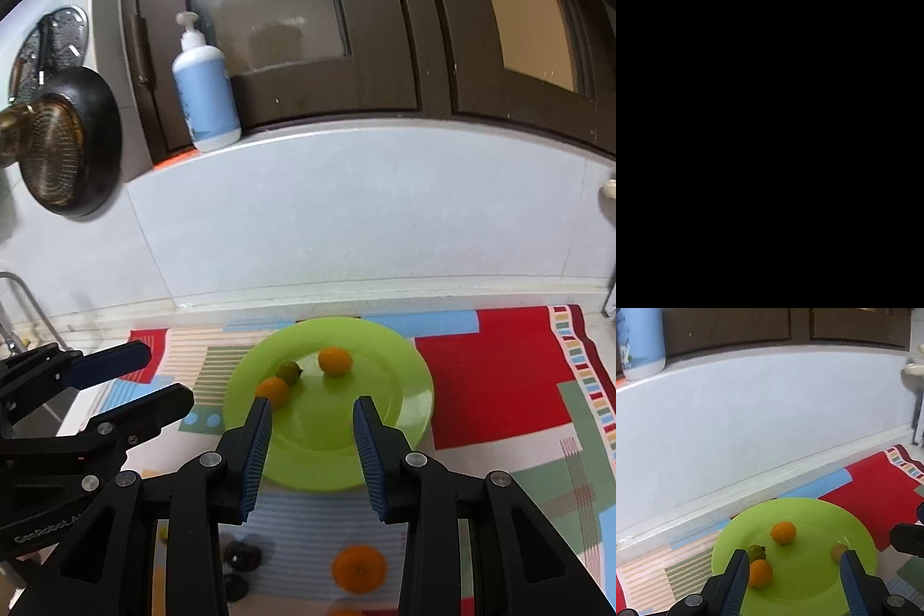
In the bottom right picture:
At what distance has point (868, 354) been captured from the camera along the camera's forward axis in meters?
0.390

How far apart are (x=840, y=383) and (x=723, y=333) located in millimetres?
211

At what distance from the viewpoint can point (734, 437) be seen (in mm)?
335

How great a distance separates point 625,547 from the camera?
0.288 metres

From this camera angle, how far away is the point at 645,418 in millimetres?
259

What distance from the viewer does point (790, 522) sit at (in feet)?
1.059

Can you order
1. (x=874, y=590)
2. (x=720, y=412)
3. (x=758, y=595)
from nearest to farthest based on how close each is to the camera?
(x=874, y=590) → (x=758, y=595) → (x=720, y=412)

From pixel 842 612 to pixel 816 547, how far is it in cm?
11.1

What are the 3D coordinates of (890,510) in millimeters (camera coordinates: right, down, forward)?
(206, 80, 365)

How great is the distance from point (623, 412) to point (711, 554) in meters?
0.224

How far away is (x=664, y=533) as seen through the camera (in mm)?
316

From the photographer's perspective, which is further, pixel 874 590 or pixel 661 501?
pixel 661 501

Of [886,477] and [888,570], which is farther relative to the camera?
[886,477]

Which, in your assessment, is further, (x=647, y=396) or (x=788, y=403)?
(x=788, y=403)

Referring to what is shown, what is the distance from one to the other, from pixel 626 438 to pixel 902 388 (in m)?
0.555

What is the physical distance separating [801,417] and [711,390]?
0.154 m

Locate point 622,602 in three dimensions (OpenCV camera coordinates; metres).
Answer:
(-0.215, 0.184, 0.245)

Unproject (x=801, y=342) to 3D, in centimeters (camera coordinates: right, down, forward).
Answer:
(5.1, -21.8, 39.0)

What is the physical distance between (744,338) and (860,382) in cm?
22.5

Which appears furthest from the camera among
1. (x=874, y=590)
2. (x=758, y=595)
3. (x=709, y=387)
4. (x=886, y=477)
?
(x=886, y=477)

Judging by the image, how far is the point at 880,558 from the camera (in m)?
0.284

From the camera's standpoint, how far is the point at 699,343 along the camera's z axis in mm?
313

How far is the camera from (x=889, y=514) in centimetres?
35.8
